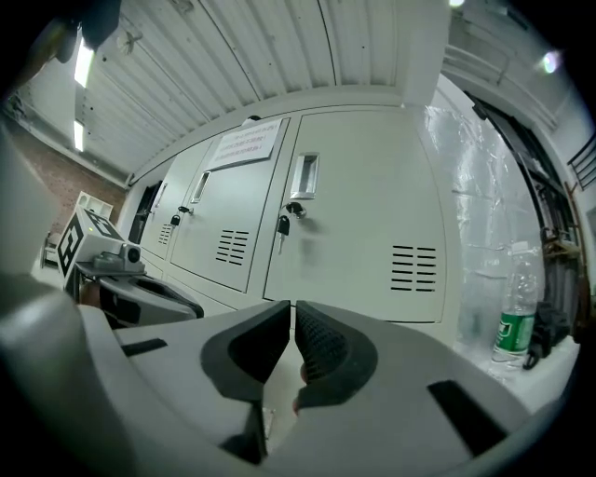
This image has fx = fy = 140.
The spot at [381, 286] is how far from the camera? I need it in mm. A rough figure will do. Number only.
160

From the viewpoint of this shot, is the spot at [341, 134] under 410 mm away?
Yes.

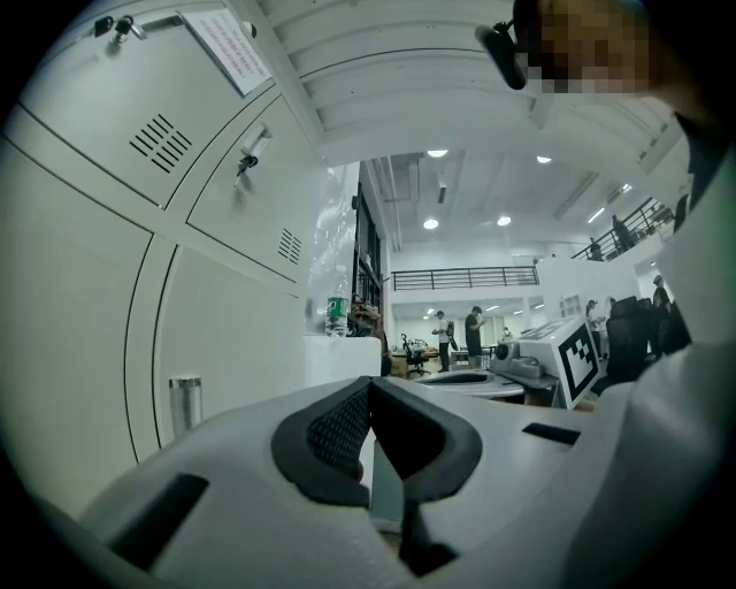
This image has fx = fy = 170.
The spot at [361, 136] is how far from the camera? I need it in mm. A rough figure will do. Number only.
1018

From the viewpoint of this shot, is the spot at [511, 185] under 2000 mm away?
No.

